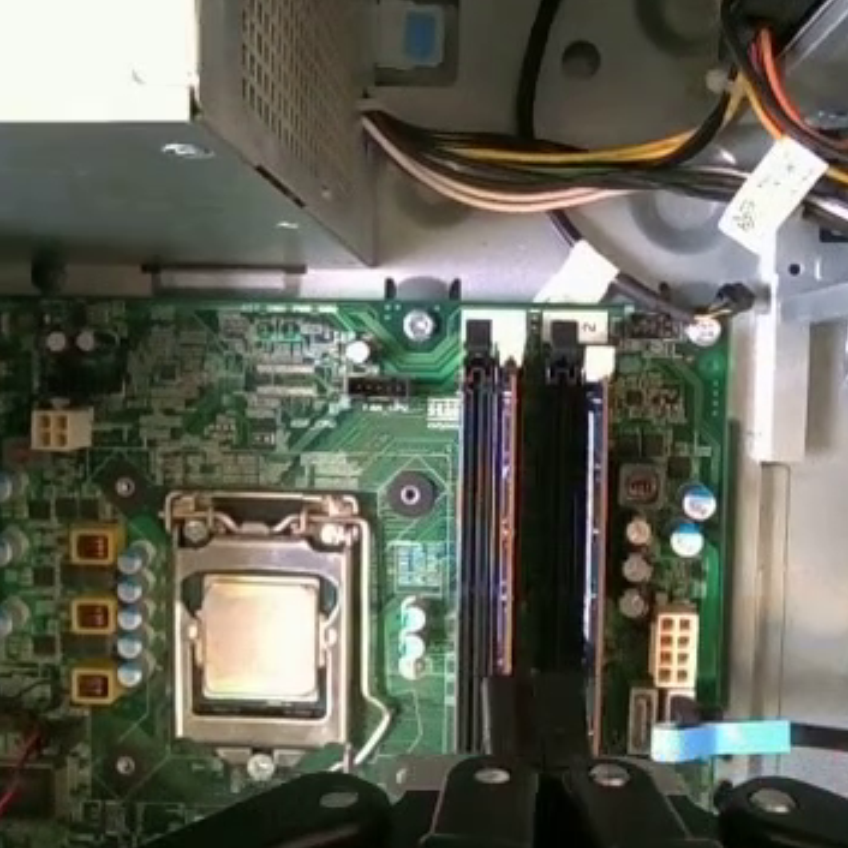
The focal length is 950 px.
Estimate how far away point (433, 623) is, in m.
0.248
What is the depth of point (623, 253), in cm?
25.0
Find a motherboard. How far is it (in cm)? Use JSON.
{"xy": [190, 553], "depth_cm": 24.3}
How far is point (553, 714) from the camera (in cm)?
14.8
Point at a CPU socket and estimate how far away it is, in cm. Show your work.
Location: (270, 563)
Endpoints: (267, 493), (267, 748)
Apparent size = 748 - 493 = 255 px
Physical size ≈ 6.6 cm
Depth = focal length * physical size / apparent size = 950 * 6.6 / 255 = 24.6 cm
